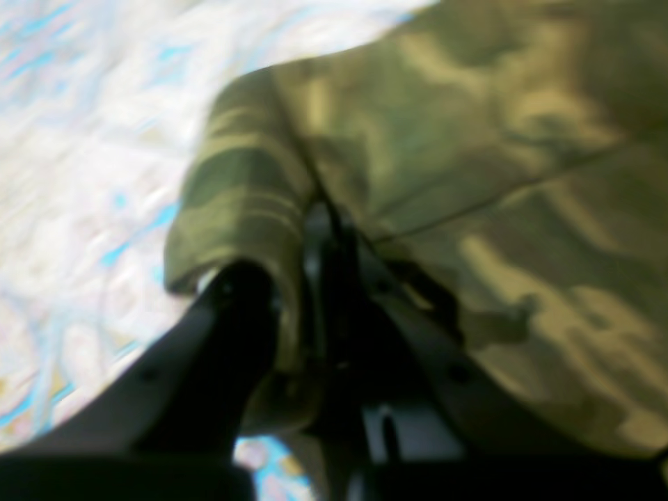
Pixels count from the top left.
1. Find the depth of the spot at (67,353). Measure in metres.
Around 0.203 m.
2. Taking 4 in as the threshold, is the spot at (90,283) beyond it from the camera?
yes
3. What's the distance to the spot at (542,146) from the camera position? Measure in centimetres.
That's 13.9 cm.
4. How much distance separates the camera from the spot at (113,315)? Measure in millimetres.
It's roughly 198 mm from the lens.
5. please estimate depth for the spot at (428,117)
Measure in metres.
Approximately 0.145 m.
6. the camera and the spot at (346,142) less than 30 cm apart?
yes
